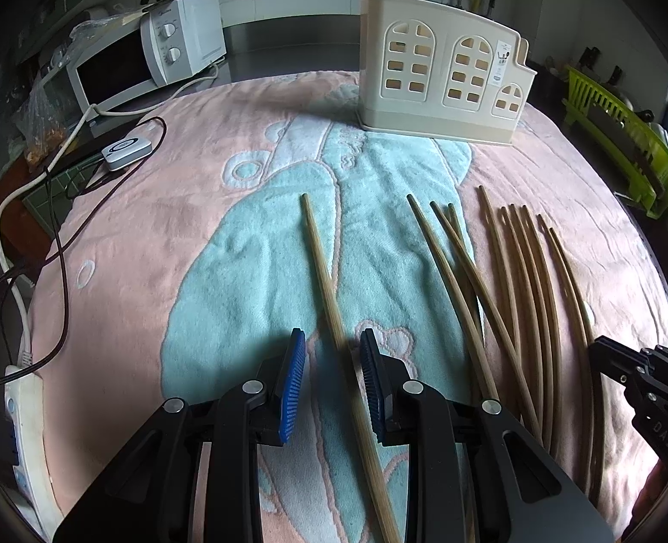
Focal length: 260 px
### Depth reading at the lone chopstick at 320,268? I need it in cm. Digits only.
14.9

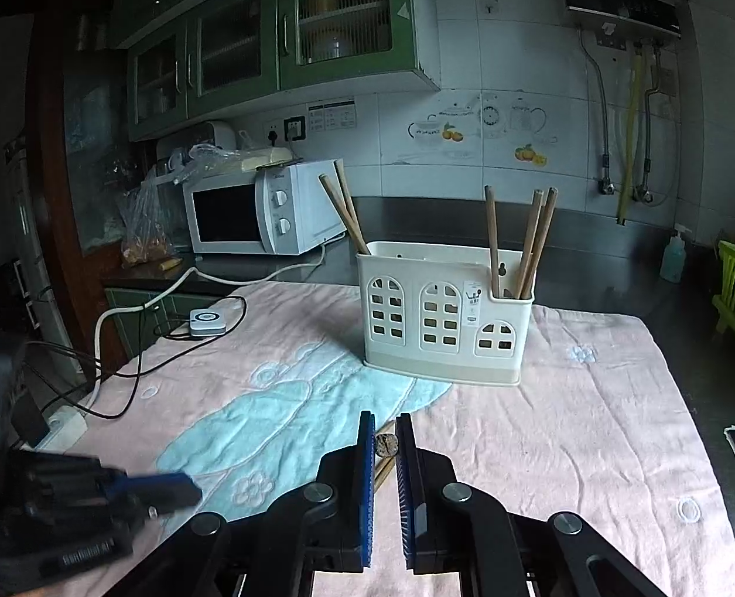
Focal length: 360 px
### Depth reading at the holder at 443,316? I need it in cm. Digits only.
38.1

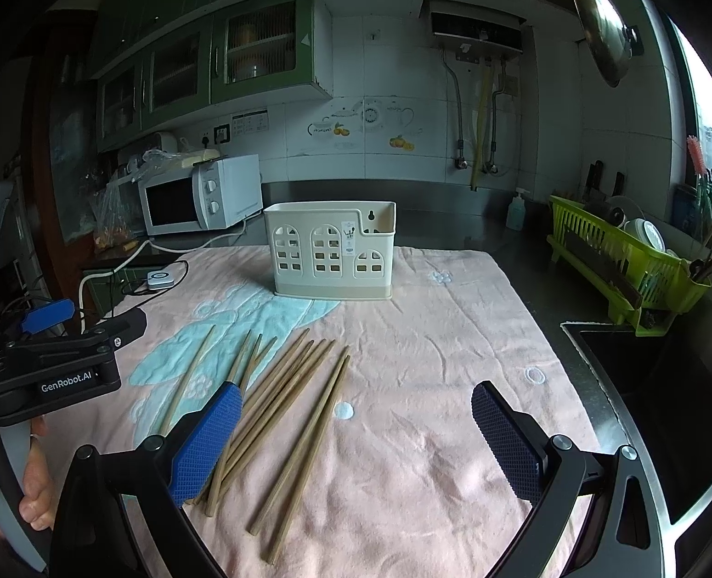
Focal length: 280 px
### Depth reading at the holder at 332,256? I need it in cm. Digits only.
41.8

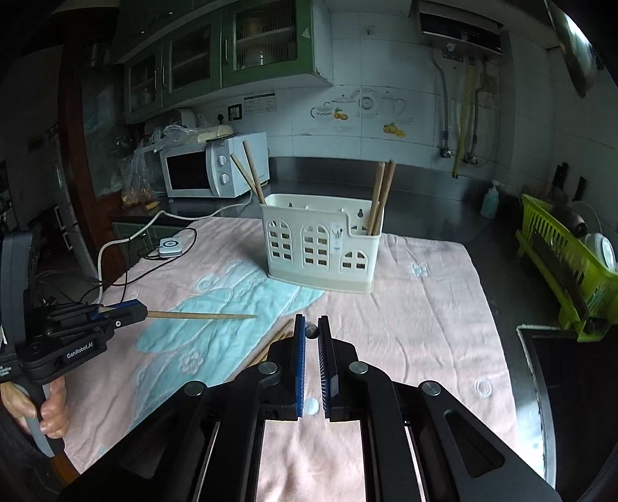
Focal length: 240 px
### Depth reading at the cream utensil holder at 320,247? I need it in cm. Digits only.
37.3

